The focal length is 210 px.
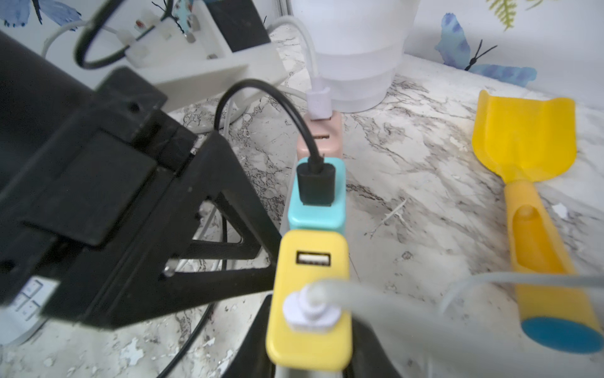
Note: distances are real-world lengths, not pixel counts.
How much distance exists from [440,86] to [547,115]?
0.364 ft

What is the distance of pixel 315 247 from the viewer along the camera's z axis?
3.04 inches

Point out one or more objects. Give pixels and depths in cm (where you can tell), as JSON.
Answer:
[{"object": "black plug", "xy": [316, 183], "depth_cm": 8.0}, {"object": "white plug", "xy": [310, 314]}]

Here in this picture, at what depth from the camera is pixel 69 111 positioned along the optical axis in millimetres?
64

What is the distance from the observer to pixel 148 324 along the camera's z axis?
144 mm

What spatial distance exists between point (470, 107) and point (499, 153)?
0.077 metres

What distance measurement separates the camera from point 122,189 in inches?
2.45

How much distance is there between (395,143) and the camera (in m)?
0.216

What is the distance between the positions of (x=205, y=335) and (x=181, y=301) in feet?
0.257

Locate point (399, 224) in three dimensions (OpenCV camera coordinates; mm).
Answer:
(74, 26, 163)

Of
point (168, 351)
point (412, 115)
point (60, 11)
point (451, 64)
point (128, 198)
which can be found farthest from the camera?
point (60, 11)

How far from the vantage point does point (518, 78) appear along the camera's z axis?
27.4cm

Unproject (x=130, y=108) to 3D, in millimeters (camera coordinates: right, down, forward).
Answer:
(-53, -23, 65)

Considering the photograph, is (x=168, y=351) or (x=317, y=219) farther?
(x=168, y=351)

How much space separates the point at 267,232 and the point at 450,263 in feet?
0.407

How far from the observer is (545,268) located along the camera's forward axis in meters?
0.107

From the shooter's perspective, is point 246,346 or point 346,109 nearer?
point 246,346

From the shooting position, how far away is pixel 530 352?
0.109 meters
